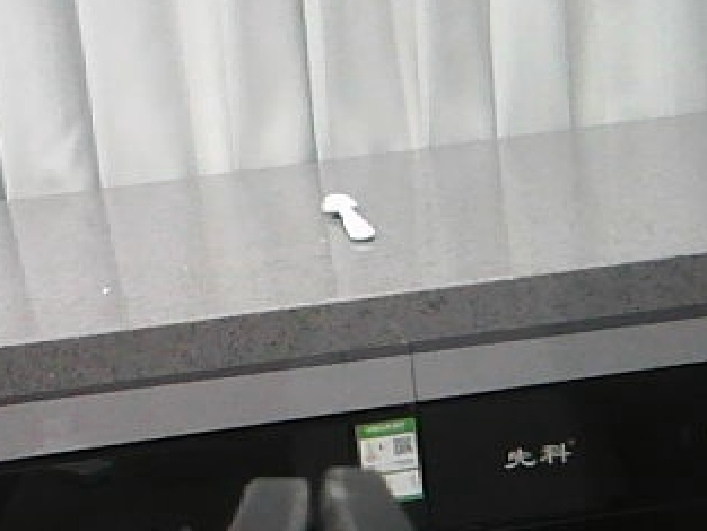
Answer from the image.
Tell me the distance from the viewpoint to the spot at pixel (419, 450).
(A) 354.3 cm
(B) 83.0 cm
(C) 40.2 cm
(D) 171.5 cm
B
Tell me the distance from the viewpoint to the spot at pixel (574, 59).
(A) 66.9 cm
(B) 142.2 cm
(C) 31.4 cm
B
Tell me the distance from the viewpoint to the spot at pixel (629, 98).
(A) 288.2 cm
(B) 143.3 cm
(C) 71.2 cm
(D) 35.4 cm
B
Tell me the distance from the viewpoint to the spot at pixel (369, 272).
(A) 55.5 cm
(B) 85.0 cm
B
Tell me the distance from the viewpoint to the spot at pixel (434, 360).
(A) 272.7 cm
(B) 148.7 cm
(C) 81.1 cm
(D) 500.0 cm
C
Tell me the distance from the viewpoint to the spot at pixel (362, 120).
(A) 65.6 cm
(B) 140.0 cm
B
